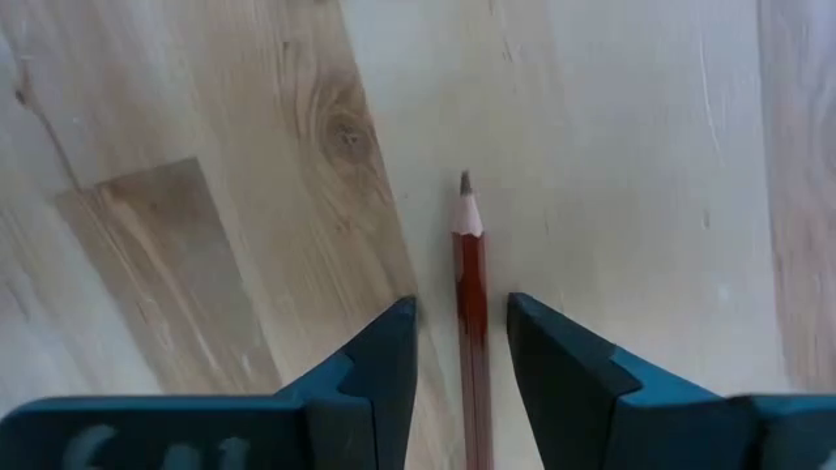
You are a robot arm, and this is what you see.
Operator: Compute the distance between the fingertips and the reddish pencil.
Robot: 2.1 cm.
